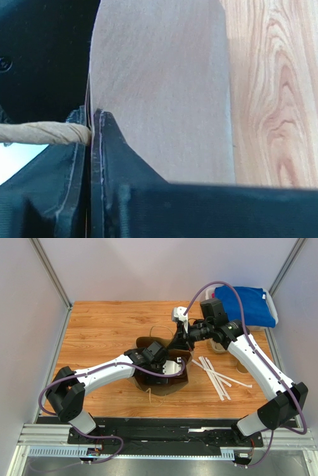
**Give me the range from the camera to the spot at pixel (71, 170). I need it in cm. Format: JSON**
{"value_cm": 9}

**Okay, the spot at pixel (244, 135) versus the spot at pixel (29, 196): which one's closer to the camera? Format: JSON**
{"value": "spot at pixel (29, 196)"}

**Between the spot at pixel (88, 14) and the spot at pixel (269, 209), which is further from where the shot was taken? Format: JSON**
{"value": "spot at pixel (88, 14)"}

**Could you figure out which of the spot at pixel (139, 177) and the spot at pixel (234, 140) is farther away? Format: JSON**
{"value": "spot at pixel (234, 140)"}

